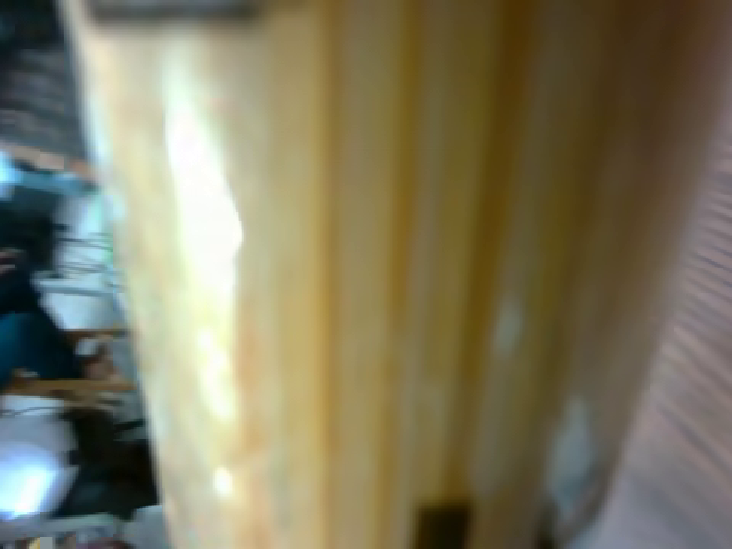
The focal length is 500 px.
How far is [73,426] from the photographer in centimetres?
39.5

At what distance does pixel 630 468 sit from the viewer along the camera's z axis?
10.82 inches

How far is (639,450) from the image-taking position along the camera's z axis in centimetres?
27.3

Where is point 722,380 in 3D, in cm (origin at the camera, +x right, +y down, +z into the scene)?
(18.2, 5.4, 25.6)

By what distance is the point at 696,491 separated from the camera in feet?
0.833

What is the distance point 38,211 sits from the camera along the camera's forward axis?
263.5cm

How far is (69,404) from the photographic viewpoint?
41.0cm

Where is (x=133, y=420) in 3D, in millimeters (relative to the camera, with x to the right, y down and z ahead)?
(-205, 128, 428)

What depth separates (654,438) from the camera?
270 millimetres

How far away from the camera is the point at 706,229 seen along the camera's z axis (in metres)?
0.273

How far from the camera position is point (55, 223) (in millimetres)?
2633

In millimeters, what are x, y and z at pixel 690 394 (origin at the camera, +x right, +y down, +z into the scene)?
(171, 63, 263)
